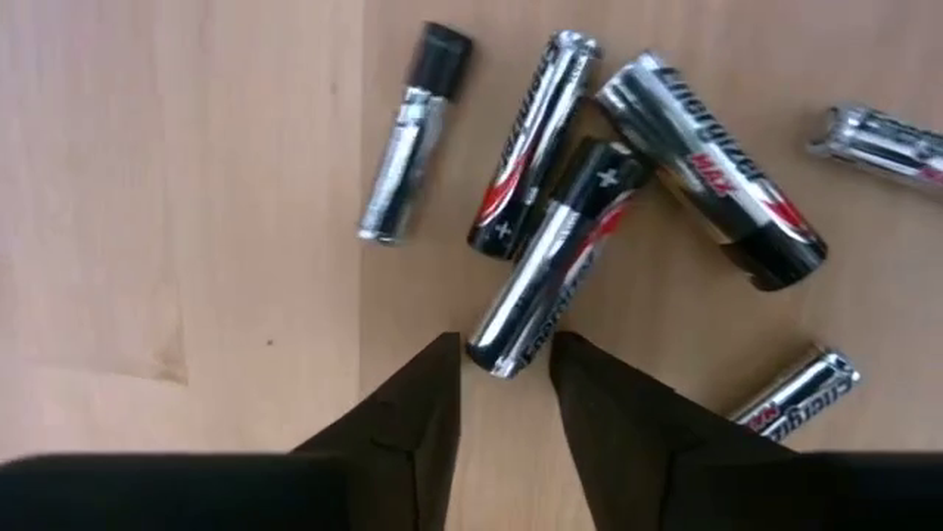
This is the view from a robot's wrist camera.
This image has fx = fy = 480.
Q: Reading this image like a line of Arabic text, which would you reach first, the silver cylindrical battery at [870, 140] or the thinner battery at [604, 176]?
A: The silver cylindrical battery
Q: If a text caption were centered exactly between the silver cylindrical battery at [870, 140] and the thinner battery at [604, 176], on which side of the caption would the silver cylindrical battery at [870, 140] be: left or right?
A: Right
